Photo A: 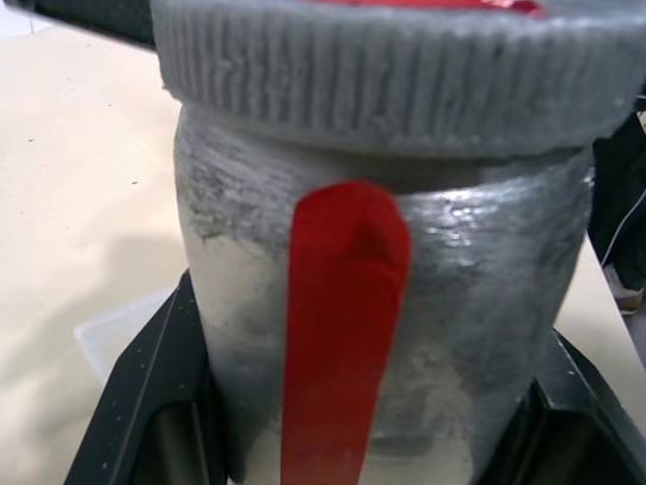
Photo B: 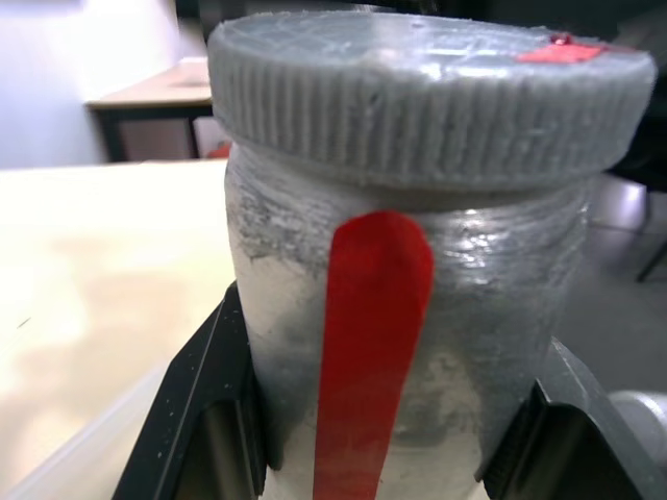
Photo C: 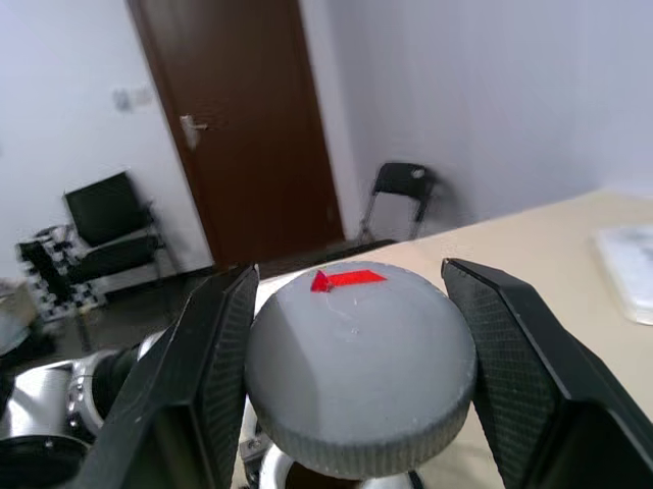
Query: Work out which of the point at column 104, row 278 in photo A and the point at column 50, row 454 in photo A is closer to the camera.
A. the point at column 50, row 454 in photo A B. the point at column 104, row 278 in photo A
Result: A. the point at column 50, row 454 in photo A
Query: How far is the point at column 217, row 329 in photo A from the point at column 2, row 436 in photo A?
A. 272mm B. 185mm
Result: B. 185mm
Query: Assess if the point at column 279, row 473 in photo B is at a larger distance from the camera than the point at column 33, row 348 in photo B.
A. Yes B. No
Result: B. No
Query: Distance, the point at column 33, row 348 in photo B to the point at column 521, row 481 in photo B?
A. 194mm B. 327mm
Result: B. 327mm
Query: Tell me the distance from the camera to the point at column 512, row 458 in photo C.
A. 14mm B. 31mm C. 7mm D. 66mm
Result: D. 66mm
